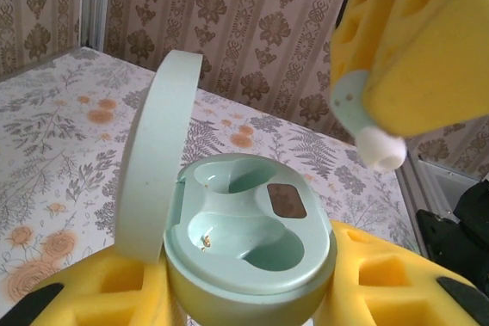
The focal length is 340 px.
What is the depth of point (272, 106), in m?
0.78
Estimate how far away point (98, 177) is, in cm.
43.3
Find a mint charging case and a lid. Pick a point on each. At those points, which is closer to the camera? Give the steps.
Mint charging case: at (242, 226), depth ≈ 8.0 cm
Lid: at (150, 166), depth ≈ 5.8 cm
Compare the depths: 5.8 < 8.0
Answer: lid
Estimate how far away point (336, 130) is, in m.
0.77
